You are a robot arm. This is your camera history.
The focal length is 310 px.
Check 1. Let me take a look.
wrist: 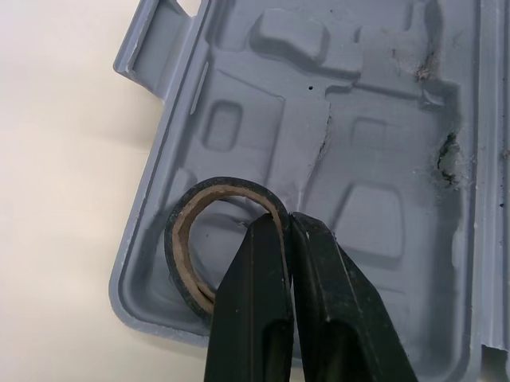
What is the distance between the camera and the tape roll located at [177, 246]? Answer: 9.5 cm
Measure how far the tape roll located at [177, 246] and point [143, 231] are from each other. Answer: 1.8 cm
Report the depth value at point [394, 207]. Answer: 11.8 cm
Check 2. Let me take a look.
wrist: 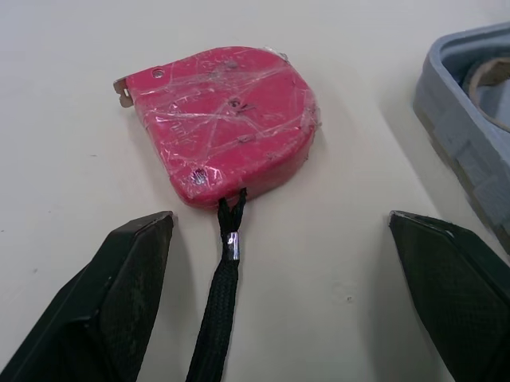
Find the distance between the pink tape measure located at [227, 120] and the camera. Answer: 10.2 cm
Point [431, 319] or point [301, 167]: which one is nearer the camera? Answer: point [431, 319]
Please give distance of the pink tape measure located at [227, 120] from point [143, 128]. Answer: 3.8 cm
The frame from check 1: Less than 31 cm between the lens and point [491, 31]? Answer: yes
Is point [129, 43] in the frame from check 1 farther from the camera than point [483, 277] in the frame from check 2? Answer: yes
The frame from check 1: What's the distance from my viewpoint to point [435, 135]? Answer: 12.7 cm
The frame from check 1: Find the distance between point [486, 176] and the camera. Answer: 11.3 cm
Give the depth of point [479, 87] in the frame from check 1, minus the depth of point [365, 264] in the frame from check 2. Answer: 3.0 cm
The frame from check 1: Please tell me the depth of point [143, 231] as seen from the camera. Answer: 10.5 cm
